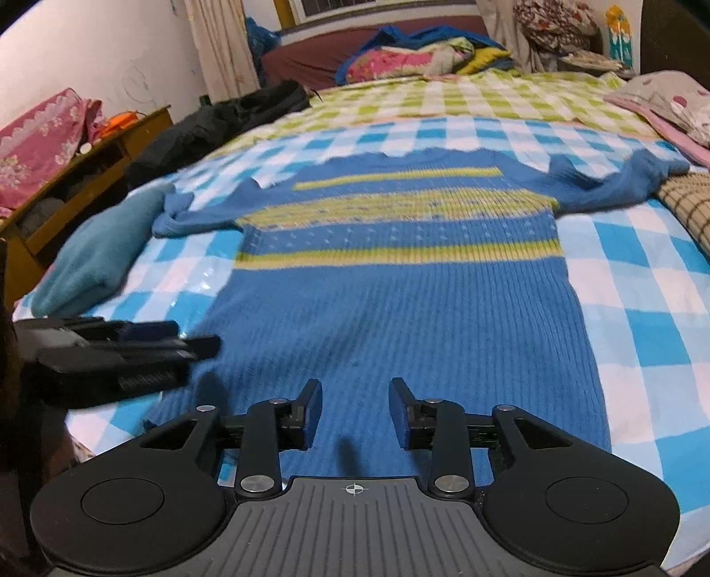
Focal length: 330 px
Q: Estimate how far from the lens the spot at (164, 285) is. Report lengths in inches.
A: 14.5
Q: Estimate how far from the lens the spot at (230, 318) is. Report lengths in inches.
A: 11.5
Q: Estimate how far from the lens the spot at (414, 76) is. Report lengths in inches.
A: 57.3
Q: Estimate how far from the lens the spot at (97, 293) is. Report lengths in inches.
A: 15.1
